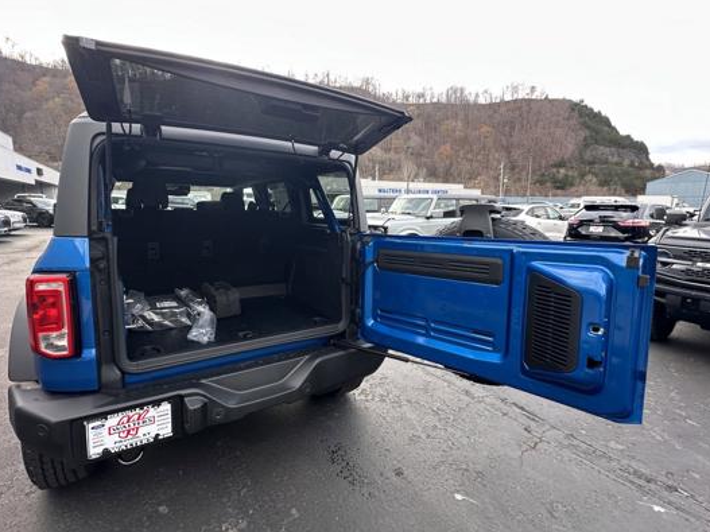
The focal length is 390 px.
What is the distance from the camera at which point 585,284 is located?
5.13 ft

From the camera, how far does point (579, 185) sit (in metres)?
67.1

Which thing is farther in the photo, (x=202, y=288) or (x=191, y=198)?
(x=191, y=198)

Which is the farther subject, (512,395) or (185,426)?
(512,395)

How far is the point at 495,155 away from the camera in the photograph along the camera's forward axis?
77058 mm

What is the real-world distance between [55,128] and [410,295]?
76917 millimetres

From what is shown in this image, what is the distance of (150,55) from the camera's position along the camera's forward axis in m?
1.40

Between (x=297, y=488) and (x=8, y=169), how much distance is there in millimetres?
35581

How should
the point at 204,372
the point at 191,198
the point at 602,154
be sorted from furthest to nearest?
the point at 602,154
the point at 191,198
the point at 204,372

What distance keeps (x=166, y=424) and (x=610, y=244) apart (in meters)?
1.99

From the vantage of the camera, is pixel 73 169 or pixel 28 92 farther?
pixel 28 92

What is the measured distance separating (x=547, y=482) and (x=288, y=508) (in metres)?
1.46

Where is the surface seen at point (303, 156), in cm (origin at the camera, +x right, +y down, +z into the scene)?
(-33, -70, 245)

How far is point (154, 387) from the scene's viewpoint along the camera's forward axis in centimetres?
183

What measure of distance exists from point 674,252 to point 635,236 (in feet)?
24.5

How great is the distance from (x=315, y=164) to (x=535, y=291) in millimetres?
1644

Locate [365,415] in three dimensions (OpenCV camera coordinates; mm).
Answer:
(78, 1104, 2938)

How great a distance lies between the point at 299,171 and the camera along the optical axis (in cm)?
299

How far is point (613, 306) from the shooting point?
151 cm

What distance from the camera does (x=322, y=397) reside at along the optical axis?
3.08 metres

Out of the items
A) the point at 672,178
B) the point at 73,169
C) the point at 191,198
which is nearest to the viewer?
the point at 73,169

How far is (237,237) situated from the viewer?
366cm

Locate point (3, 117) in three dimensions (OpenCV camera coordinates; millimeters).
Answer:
(-54432, -23000, 58782)
